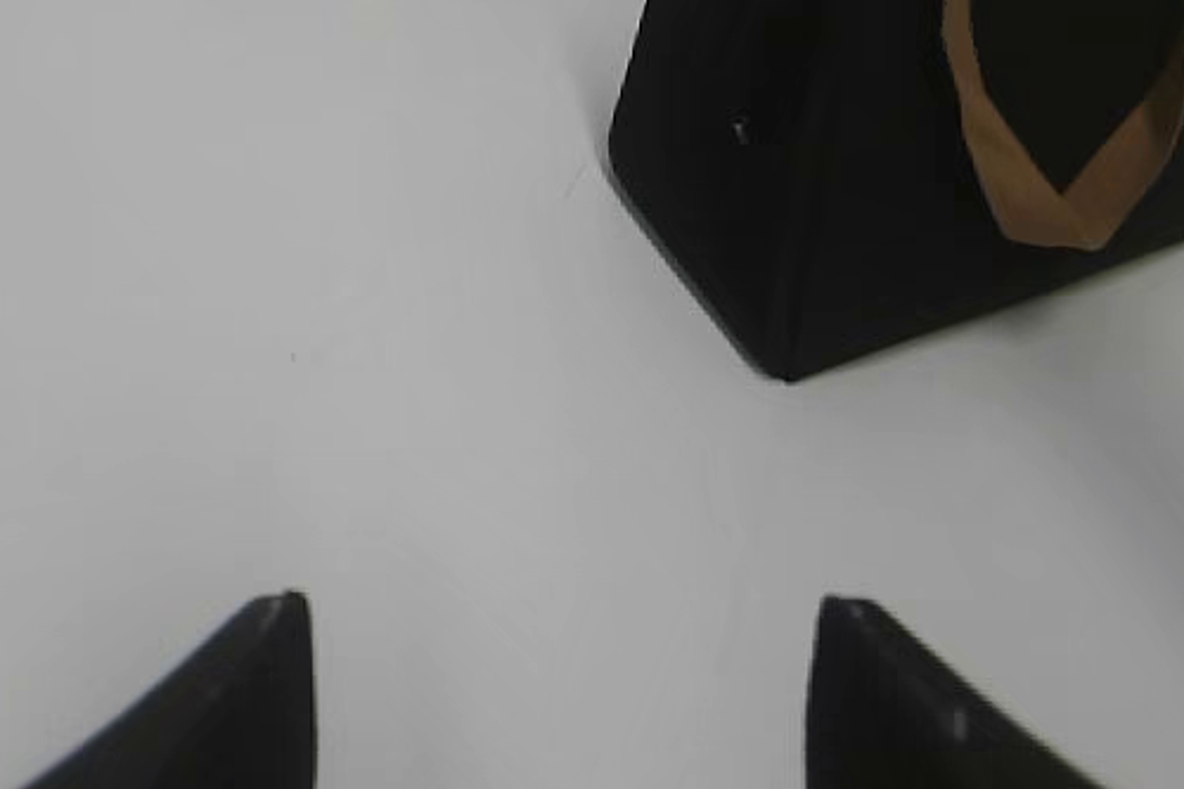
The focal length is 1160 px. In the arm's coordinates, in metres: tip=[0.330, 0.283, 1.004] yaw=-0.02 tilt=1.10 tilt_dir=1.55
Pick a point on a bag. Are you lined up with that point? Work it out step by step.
Bag: at (846, 152)
Going straight down, the gripper lands: below the image
Gap right in the image ≈ 0.105 m
Gap up in the image ≈ 0.273 m
Image right, in the arm's axes = (cos(yaw), sin(yaw)) = (cos(-0.02), sin(-0.02)) = (1.000, -0.020)
Image up, in the arm's axes = (-sin(yaw), cos(yaw)) = (0.020, 1.000)
Move = gap right * image right + gap up * image up = 0.105 * (1.000, -0.020) + 0.273 * (0.020, 1.000) = (0.110, 0.271) m
New position = tip + move = (0.330, 0.283) + (0.110, 0.271) = (0.440, 0.554) m
Distance to move = sqrt(0.110^2 + 0.271^2) = 0.292 m
Lined up (within 0.02 m)? 0.292 >= 0.02, so no
